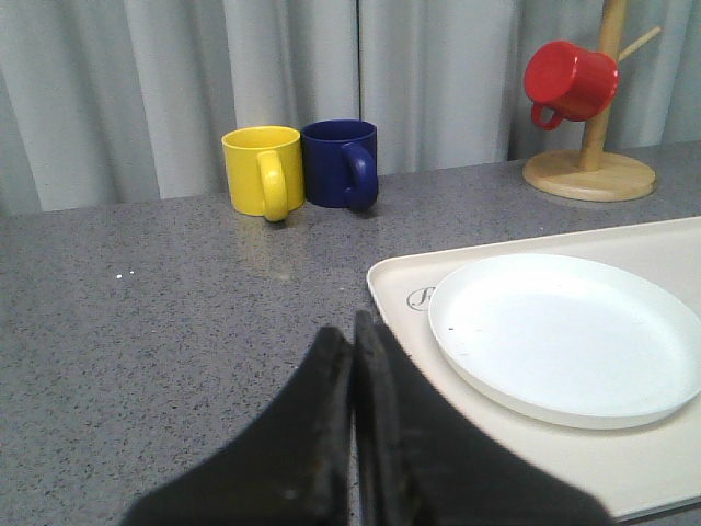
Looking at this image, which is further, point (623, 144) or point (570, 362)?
point (623, 144)

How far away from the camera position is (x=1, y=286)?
19.63 inches

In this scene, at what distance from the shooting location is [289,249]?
0.54 meters

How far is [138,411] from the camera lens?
0.35m

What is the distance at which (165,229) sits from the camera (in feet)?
1.95

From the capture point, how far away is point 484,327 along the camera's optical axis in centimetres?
40.7

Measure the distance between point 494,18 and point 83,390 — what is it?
0.57 metres

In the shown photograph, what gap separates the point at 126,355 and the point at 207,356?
0.201 ft

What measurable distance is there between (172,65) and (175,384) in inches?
15.23

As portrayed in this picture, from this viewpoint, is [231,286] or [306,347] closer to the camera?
[306,347]

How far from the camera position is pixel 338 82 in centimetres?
64.3

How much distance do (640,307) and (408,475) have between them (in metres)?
0.40

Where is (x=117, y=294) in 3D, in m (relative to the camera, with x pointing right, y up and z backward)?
(-0.207, -0.049, -0.478)

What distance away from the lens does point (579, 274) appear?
1.461ft

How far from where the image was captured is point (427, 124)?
2.312 feet

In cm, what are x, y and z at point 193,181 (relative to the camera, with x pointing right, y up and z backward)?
(-19.7, 7.1, -67.0)

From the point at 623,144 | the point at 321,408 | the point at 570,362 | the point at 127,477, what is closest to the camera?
the point at 321,408

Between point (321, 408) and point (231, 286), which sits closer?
point (321, 408)

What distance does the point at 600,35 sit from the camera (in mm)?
590

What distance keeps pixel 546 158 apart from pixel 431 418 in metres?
0.68

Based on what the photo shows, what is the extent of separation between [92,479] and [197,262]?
0.24 meters

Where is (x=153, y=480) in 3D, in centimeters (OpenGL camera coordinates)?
(-11.0, -13.5, -30.3)

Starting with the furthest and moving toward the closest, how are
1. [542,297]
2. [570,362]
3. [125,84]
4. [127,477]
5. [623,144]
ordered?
[623,144] > [125,84] > [542,297] > [570,362] > [127,477]
